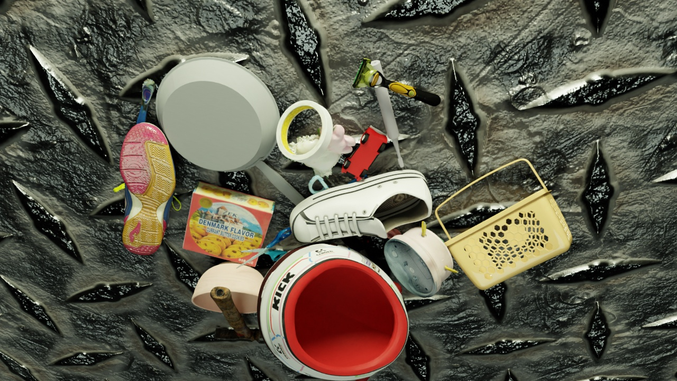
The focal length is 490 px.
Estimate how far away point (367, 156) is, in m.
0.782
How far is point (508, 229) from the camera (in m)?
0.755
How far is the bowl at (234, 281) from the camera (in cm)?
95.4
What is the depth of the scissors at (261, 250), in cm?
90.3
